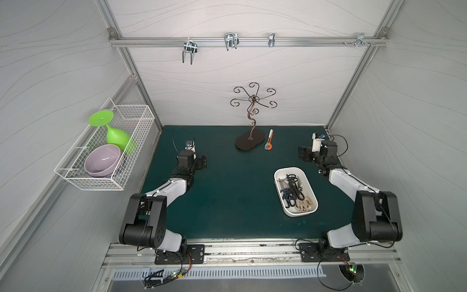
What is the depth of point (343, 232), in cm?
58.0
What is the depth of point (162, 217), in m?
0.462
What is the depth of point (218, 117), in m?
1.212
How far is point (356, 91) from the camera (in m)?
1.008
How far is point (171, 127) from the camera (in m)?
1.233
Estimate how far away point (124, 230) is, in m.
0.441
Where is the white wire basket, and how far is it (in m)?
(133, 120), 0.822 m
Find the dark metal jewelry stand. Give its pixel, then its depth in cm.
(253, 100), 92.3 cm
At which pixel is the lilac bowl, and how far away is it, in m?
(106, 157), 0.645 m
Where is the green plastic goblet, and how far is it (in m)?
(115, 136), 0.646 m
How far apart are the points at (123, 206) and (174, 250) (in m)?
0.424
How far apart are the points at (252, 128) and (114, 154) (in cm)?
70.5
